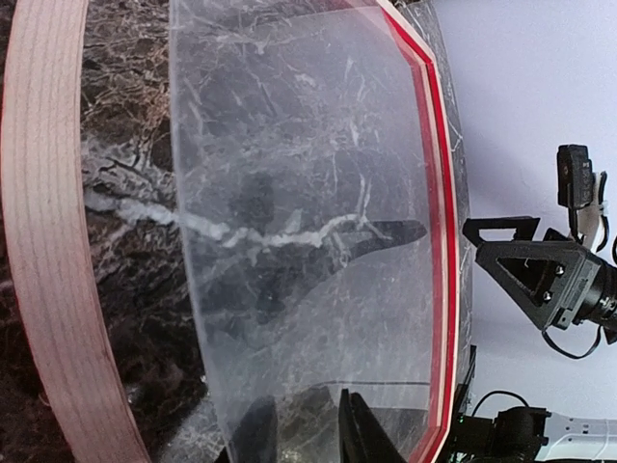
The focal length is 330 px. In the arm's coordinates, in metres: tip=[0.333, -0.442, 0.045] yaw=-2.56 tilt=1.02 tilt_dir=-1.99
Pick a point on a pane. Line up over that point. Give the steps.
Pane: at (299, 144)
Going straight down, the gripper lands at: (243, 386)
Offset right in the picture ≈ 0.032 m
Offset up in the picture ≈ 0.095 m
Picture right, in the arm's axes = (cos(yaw), sin(yaw)) = (cos(-2.56), sin(-2.56)) = (-0.836, -0.549)
Picture up, in the arm's axes = (-sin(yaw), cos(yaw)) = (0.549, -0.836)
Move = offset right * picture right + offset up * picture up = 0.032 * (-0.836, -0.549) + 0.095 * (0.549, -0.836) = (0.025, -0.097) m
New position = tip + move = (0.333, -0.442) + (0.025, -0.097) = (0.358, -0.539) m
Length of the move = sqrt(0.025^2 + (-0.097)^2) = 0.100 m
Lined up to begin with (within 0.02 m)? 0.100 >= 0.02, so no
